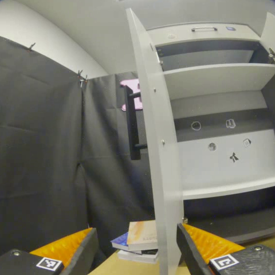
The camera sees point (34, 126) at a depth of 796 millimeters.
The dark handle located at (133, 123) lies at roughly 271 millimeters from the camera.
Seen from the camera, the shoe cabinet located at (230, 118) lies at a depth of 645 millimeters.
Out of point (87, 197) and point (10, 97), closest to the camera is point (10, 97).
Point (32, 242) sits 524 millimeters from the camera.
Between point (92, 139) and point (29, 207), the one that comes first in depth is point (29, 207).
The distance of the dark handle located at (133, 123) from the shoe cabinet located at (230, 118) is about 586 millimeters.
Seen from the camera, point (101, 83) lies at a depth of 1263 millimeters.
